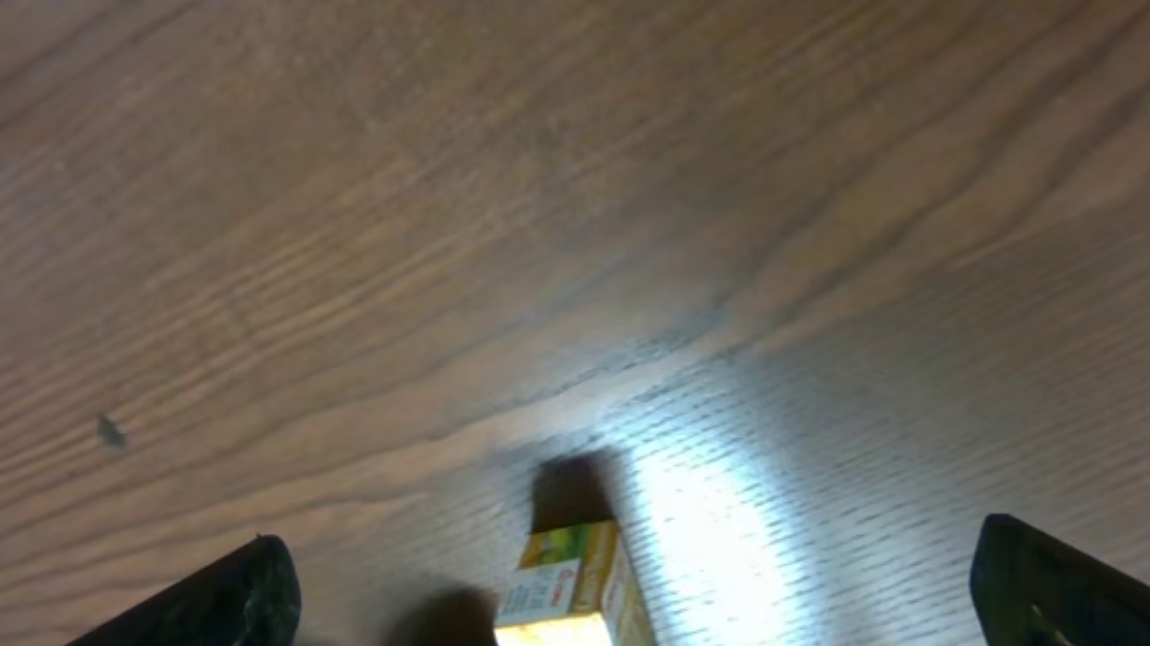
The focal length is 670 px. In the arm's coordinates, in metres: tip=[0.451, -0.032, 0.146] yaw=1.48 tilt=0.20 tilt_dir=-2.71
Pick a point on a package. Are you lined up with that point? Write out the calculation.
Package: pixel (577, 642)
Going straight down, the gripper lands at: (663, 329)
Gap right in the image ~ -0.024 m
Gap up in the image ~ -0.096 m
Image right, in the arm's axes = (cos(yaw), sin(yaw)) = (cos(1.48), sin(1.48)) = (0.091, 0.996)
Image up, in the arm's axes = (-sin(yaw), cos(yaw)) = (-0.996, 0.091)
Move = gap right * image right + gap up * image up = -0.024 * (0.091, 0.996) + (-0.096) * (-0.996, 0.091) = (0.093, -0.033) m
Target = tip + move = (0.451, -0.032) + (0.093, -0.033) = (0.544, -0.065) m
Distance to move = sqrt(0.093**2 + (-0.033)**2) = 0.099 m
Lined up (within 0.02 m)? 0.099 >= 0.02, so no
